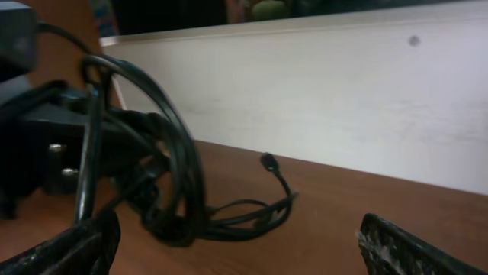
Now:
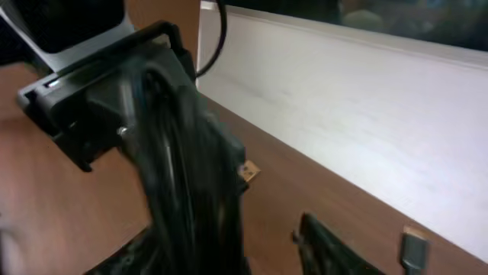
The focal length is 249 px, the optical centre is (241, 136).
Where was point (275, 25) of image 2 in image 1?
[179, 41]
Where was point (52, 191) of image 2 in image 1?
out of view
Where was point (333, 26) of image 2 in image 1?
[230, 26]
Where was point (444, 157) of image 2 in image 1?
[361, 109]
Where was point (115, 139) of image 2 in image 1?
moved
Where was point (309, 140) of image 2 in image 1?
[251, 136]
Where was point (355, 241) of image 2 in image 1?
[318, 212]
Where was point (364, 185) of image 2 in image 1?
[311, 157]
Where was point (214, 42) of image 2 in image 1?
hidden
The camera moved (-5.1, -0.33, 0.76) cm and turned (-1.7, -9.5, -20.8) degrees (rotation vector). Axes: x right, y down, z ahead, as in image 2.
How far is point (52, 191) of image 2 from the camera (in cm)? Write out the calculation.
In image 1: out of view, so can't triangulate
Depth by eye ≈ 53.7 cm
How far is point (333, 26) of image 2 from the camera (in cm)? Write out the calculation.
In image 1: (230, 26)
Lens distortion: small
With the camera's turn undone = (230, 26) rotated by (1.7, 9.5, 20.8) degrees = (313, 26)
Disparity in x = 313 - 333 = -20 px
Pixels from centre = 313 - 241 = 72 px
Depth = (focal length * move right - pixels from centre * move ahead) / disparity = (249 * (-5.1) - 72 * 0.76) / (-20) = (-1269.9 - 54.72) / (-20) = -1324.62 / (-20) = 66.2 cm
